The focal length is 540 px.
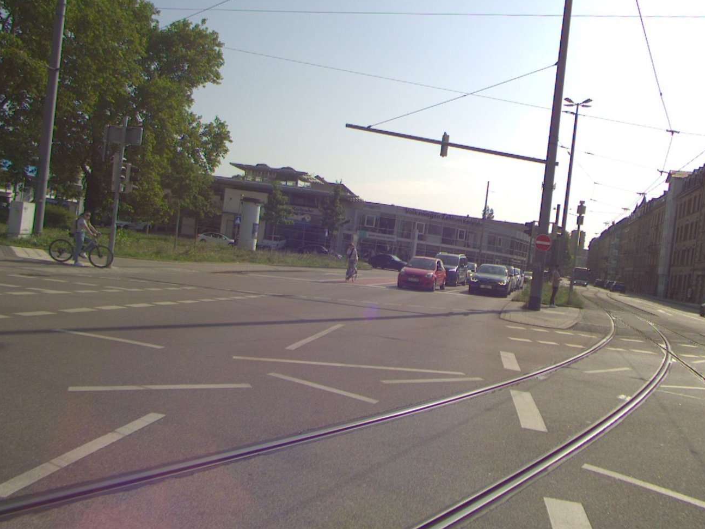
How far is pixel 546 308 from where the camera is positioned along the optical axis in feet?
63.5

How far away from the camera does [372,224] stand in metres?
68.5

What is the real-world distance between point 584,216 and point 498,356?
59.7 ft

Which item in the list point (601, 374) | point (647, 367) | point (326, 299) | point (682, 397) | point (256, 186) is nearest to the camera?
point (682, 397)

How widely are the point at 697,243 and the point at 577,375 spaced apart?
66.9m

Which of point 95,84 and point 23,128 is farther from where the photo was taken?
point 23,128

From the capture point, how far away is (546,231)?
19035mm

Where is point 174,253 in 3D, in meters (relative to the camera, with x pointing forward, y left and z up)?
(23.94, 7.53, 0.48)

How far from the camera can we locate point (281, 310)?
1043 cm

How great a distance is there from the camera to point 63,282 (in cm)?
1107

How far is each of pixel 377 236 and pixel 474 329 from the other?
189 feet

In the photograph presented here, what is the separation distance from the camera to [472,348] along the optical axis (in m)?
8.77

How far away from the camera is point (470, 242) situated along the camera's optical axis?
73.3 meters

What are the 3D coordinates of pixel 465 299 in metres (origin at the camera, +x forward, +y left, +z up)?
(18.95, -4.06, -1.23)

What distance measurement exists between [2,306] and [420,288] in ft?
56.3

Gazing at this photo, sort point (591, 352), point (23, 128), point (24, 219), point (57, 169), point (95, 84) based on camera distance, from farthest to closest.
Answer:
point (57, 169), point (23, 128), point (95, 84), point (24, 219), point (591, 352)

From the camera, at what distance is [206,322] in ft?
26.5

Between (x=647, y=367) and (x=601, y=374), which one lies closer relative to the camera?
(x=601, y=374)

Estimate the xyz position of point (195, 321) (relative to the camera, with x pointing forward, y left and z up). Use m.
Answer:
(8.06, 2.24, -0.79)

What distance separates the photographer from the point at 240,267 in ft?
76.3

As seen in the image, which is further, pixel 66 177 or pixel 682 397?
pixel 66 177

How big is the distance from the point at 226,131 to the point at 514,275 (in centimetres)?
2566

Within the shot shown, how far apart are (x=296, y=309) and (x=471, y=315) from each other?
5036mm
